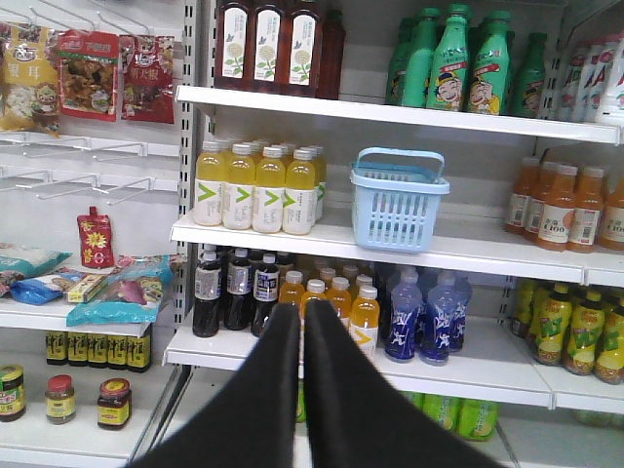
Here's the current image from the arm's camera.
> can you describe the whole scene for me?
it's a set of white store-style shelves stocked with lots of bottles in yellow, orange, green, blue and dark colours, plus a light blue basket. on the left there are hanging snack-style packets, some bags and a few small jars. a dark, blurry shape sticks up in front of the camera at the bottom.
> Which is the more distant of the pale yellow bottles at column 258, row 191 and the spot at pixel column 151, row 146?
The spot at pixel column 151, row 146.
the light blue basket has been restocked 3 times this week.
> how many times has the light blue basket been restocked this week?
it's been restocked 3 times this week.
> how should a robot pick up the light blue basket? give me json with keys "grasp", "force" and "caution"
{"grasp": "by the handle on top", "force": "gentle", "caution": "lift it straight up and keep clear of the shelf above and the bottles nearby"}
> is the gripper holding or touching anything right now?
nothing that i can see
